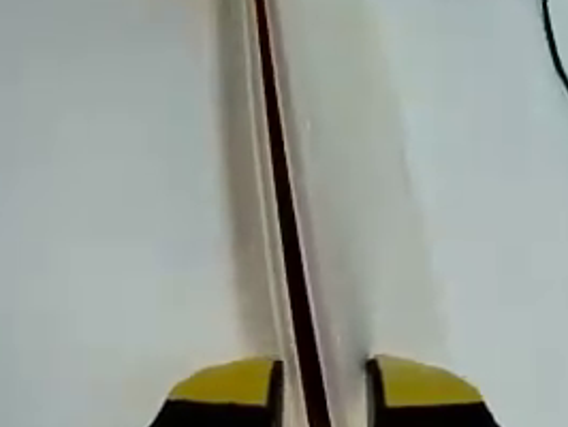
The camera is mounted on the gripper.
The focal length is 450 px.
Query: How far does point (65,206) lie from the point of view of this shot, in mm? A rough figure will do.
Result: 125 mm from the camera.
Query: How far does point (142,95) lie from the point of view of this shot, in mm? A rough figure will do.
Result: 147 mm from the camera.
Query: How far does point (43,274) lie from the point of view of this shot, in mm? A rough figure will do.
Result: 117 mm from the camera.
